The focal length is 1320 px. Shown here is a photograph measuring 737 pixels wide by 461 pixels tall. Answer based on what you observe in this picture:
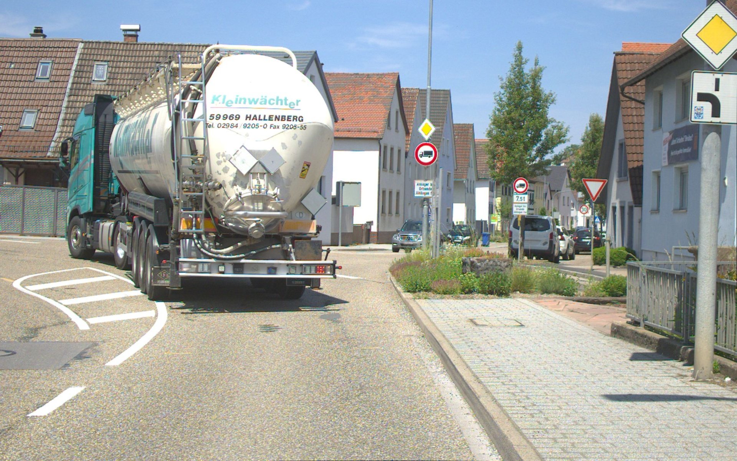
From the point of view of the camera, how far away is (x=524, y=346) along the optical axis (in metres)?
13.6

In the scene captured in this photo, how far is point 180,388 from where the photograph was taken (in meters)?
11.2

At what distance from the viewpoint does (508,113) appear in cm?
5120

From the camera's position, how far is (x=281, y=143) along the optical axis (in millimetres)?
18510

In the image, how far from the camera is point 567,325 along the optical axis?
16425 millimetres

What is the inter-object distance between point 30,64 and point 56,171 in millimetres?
5644

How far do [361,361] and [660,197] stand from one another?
30720 millimetres

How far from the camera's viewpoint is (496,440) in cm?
877

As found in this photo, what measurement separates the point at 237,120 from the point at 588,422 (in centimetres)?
1054

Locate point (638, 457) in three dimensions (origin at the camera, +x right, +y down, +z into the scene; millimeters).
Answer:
(1561, 1321, 7550)

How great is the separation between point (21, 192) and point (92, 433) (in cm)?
4150

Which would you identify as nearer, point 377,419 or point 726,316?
point 377,419

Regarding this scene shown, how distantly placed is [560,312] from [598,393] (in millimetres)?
8442

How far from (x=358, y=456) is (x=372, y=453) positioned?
0.35 feet

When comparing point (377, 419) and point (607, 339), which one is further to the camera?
point (607, 339)

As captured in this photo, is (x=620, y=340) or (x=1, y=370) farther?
(x=620, y=340)

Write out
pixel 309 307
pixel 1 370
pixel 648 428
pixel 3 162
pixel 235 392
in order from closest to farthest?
1. pixel 648 428
2. pixel 235 392
3. pixel 1 370
4. pixel 309 307
5. pixel 3 162

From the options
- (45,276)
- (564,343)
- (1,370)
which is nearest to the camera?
(1,370)

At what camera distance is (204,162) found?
60.8 feet

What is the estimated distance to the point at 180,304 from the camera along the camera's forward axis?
20456 mm

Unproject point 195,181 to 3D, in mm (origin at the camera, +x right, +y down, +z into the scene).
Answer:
(-2420, -628, 18636)

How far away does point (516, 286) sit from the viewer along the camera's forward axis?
823 inches

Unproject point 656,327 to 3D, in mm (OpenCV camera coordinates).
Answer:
(3002, 1041, 13610)
